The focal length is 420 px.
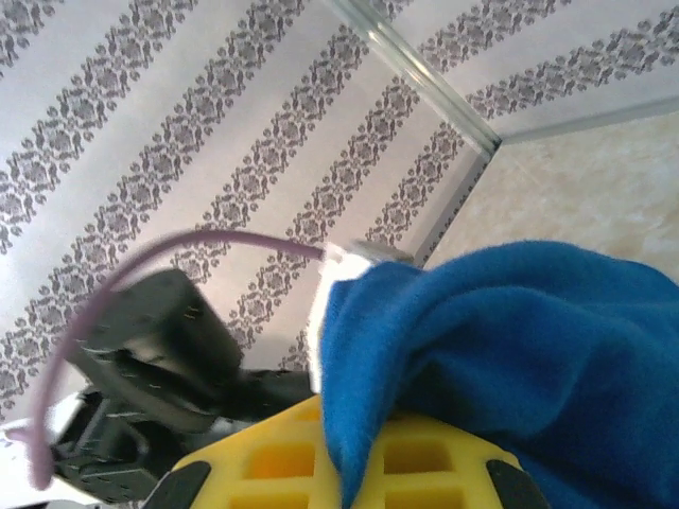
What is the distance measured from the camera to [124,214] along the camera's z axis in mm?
673

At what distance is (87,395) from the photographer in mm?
287

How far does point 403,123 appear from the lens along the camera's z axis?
2.684 feet

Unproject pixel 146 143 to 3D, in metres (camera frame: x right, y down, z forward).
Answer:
(-0.312, -0.187, 0.671)

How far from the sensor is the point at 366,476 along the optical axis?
6.0 centimetres

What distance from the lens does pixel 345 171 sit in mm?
790

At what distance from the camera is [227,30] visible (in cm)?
68.9

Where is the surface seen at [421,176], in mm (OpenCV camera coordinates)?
(166, -167, 845)

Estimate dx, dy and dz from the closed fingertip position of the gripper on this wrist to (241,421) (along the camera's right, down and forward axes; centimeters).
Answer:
(-5.4, 5.3, 13.3)

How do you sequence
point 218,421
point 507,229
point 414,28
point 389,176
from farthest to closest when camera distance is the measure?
1. point 389,176
2. point 414,28
3. point 507,229
4. point 218,421

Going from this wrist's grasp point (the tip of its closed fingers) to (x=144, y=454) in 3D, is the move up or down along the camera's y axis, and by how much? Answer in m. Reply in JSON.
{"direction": "down", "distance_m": 0.074}

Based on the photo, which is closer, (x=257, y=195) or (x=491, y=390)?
(x=491, y=390)

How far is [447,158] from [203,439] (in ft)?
2.489

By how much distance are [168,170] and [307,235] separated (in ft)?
0.863

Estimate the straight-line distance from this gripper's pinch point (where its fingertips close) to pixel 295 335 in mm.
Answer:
716

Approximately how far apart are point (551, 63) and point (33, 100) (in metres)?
0.772

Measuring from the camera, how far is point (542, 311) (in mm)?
80

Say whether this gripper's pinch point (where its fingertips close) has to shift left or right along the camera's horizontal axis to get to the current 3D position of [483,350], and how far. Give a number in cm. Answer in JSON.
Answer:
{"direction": "right", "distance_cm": 2.7}

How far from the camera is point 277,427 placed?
0.074 metres

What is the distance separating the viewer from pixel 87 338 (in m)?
0.199

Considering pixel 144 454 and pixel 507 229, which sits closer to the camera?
pixel 144 454

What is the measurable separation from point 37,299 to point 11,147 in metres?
0.231

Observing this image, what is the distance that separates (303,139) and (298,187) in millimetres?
86

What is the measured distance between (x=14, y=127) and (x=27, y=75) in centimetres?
7.8

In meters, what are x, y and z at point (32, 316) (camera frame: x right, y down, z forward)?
(-0.482, 0.090, 0.647)

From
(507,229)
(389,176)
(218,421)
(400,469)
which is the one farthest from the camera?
(389,176)

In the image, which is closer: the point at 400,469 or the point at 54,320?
the point at 400,469
